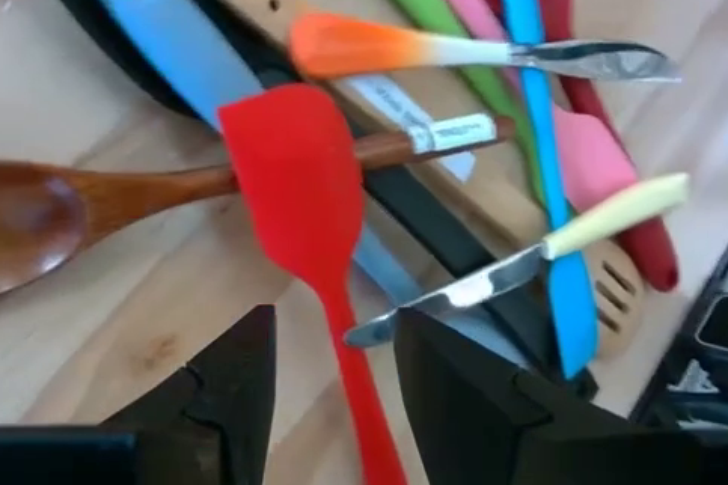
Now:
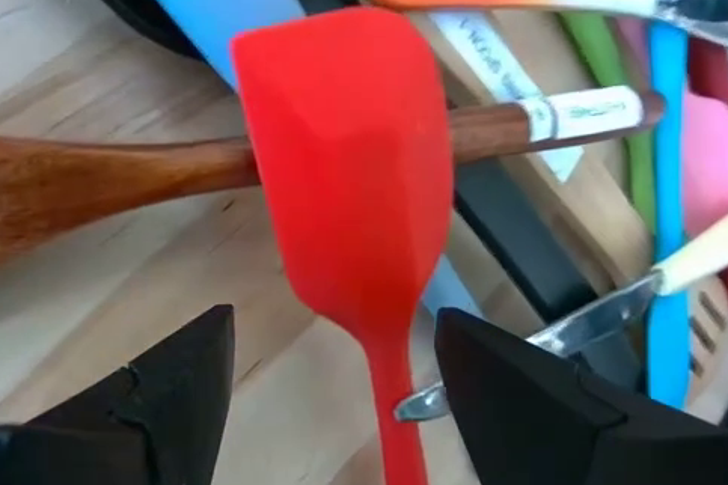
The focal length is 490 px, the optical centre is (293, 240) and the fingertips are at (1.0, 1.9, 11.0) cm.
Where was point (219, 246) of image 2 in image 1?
[221, 231]
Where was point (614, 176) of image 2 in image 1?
[509, 174]
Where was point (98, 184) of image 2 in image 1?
[147, 196]
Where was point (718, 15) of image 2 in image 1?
[565, 58]
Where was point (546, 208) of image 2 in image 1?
[450, 198]
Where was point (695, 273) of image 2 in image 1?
[580, 242]
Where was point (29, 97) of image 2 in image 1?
[102, 148]
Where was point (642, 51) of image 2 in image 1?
[519, 86]
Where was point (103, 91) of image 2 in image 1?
[145, 141]
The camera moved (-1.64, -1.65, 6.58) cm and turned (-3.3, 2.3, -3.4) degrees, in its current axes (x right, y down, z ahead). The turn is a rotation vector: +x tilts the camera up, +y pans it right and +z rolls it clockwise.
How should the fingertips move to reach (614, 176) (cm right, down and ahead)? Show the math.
Match in image 1: (509, 174)
Lens distortion: small
With the camera's turn undone = (509, 174) rotated by (3.3, -2.3, 3.4) degrees = (492, 159)
Parallax in x = 492 - 614 = -122 px
Pixels from centre = 492 - 293 = 199 px
Depth = (focal length * move right - pixels from centre * move ahead) / parallax = (490 * (-1.64) - 199 * 6.58) / (-122) = (-803.6 - 1309.42) / (-122) = -2113.02 / (-122) = 17.3 cm
Right of the camera: about 11.5 cm
Down from the camera: about -2.3 cm
Offset = (right, down, depth) - fingertips = (11.5, -2.3, 17.3) - (1.0, 1.9, 11.0) = (10.5, -4.2, 6.3) cm
Would closing now pinch that exact spot? no
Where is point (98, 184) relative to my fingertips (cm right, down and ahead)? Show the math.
Match in image 1: (147, 196)
Lens distortion: small
With the camera's turn undone = (147, 196) rotated by (3.3, -2.3, 3.4) degrees = (128, 157)
Parallax in x = 128 - 98 = 30 px
Pixels from centre = 128 - 293 = -165 px
Depth = (focal length * move right - pixels from centre * move ahead) / parallax = (490 * (-1.64) - (-165) * 6.58) / 30 = (-803.6 - (-1085.7)) / 30 = 282.1 / 30 = 9.4 cm
Right of the camera = (x - centre x) * depth / focal length = (98 - 293) * 9.4 / 490 = -3.7 cm
Down from the camera = (y - centre y) * depth / focal length = (184 - 240) * 9.4 / 490 = -1.1 cm
Offset = (right, down, depth) - fingertips = (-3.7, -1.1, 9.4) - (1.0, 1.9, 11.0) = (-4.7, -3.0, -1.6) cm
Would closing now pinch that exact spot? no
